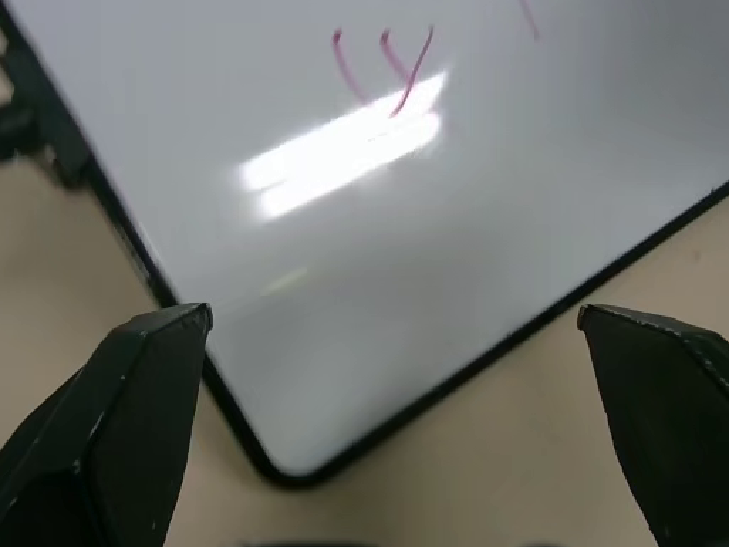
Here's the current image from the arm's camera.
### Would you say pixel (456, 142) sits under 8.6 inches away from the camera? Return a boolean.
True

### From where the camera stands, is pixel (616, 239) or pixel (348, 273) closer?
pixel (348, 273)

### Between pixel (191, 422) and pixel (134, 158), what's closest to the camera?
pixel (191, 422)

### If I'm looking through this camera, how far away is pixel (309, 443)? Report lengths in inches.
5.7

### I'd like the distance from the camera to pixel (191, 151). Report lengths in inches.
5.7

